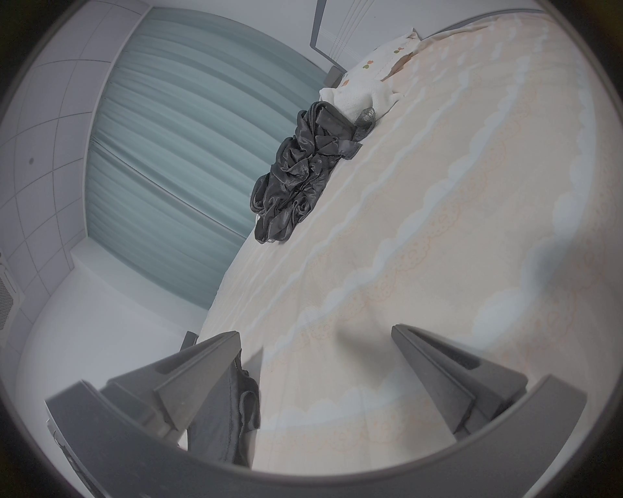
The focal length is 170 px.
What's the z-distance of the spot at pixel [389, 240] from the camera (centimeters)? 11.5 centimeters.
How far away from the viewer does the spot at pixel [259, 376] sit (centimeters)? 16.0 centimeters.
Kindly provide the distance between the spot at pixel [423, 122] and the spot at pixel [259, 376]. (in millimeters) 343 millimeters.
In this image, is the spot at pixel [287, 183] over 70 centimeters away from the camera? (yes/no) No.
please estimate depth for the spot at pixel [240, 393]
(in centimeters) 14.2 centimeters.
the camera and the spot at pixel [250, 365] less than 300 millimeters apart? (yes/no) Yes.
